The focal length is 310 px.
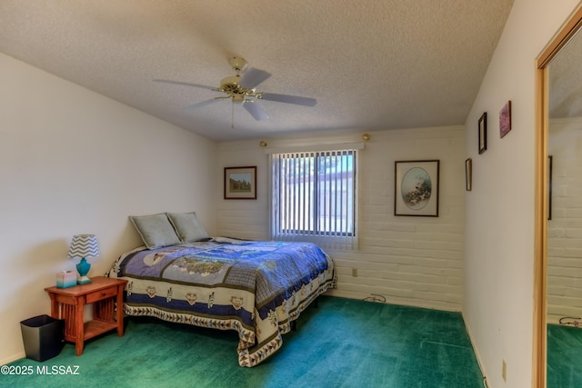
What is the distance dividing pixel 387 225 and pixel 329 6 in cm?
313

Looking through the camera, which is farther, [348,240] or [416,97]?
[348,240]

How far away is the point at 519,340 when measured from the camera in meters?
1.45

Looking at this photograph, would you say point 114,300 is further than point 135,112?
No

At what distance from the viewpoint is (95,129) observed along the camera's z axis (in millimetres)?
3109

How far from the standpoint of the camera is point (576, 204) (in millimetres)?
951

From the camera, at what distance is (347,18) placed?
5.73 feet

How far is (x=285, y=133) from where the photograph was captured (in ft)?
14.8

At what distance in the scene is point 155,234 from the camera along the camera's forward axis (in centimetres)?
358

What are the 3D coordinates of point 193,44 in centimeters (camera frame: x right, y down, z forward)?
(-66, -101, 207)

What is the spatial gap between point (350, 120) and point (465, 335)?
264cm

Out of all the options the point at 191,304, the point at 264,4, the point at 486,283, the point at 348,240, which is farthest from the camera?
the point at 348,240

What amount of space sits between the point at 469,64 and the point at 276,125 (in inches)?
93.6

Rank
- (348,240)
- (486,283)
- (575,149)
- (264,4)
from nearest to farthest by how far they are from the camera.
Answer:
1. (575,149)
2. (264,4)
3. (486,283)
4. (348,240)

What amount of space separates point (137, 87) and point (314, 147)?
2.43 meters

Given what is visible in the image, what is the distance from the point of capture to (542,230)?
3.83 feet

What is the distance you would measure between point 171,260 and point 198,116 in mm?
1751

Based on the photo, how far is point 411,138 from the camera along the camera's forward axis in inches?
161

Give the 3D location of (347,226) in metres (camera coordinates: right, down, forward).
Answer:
(0.81, 0.46, 4.33)

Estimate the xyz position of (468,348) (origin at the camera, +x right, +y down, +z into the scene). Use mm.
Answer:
(1599, 1390, 2744)

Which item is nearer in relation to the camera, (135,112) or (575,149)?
(575,149)

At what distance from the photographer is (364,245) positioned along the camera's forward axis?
428 cm

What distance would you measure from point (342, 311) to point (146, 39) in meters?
3.39
